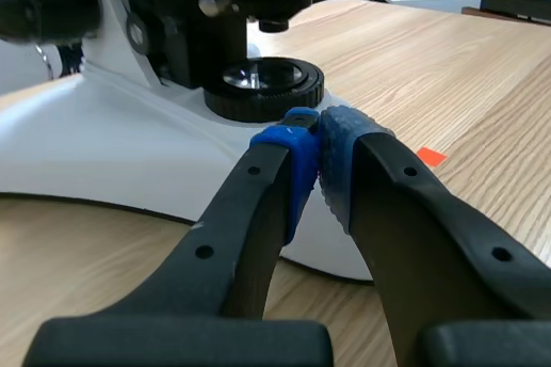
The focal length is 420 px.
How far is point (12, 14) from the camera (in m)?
0.219
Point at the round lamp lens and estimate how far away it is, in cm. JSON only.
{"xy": [265, 85], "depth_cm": 21.2}
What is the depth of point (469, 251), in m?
0.067
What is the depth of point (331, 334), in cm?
18.3
